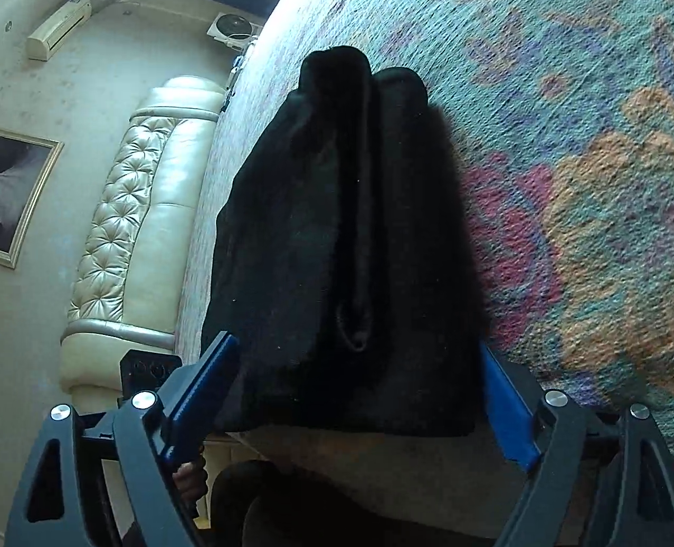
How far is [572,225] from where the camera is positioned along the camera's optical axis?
0.316ft

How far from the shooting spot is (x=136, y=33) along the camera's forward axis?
6.164 feet

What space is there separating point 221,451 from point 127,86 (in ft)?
8.030

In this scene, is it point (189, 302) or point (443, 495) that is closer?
point (443, 495)

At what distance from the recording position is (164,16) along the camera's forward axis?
6.742 feet

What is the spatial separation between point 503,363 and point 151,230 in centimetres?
162.1

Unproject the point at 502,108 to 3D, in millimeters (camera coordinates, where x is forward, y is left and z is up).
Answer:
(128, -79, 78)

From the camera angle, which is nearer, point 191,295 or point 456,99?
point 456,99

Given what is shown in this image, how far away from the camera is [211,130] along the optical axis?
1.652 m

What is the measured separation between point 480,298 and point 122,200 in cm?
177.2

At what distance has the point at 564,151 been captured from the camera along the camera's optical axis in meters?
0.100

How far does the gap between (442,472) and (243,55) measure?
2.480m

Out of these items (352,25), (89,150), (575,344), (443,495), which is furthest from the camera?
(89,150)

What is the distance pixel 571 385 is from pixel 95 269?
170.3cm

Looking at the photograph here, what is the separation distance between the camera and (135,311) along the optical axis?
1253 mm

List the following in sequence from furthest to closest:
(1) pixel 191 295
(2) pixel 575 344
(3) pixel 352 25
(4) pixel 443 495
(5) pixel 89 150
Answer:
(5) pixel 89 150
(1) pixel 191 295
(3) pixel 352 25
(4) pixel 443 495
(2) pixel 575 344

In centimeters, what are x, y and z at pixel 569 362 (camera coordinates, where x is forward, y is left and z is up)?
(9.0, -8.0, -3.3)

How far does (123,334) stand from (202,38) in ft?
8.442

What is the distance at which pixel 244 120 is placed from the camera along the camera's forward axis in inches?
31.60

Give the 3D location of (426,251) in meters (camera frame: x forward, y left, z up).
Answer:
(0.128, -0.036, 0.008)

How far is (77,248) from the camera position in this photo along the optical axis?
4.603 ft

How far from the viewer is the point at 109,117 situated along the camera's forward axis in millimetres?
1654

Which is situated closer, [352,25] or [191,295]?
[352,25]
